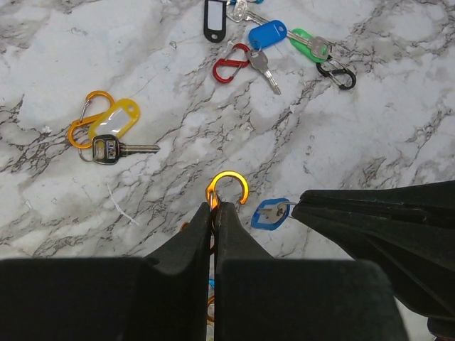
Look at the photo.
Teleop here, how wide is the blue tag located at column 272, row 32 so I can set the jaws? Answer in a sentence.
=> Measured across, the blue tag located at column 272, row 32 comes to 21 mm.
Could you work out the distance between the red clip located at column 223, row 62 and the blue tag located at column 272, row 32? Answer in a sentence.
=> The estimated distance from the blue tag located at column 272, row 32 to the red clip located at column 223, row 62 is 68 mm.
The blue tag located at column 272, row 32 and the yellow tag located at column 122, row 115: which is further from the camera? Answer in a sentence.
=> Seen from the camera, of the blue tag located at column 272, row 32 and the yellow tag located at column 122, row 115 the further one is the blue tag.
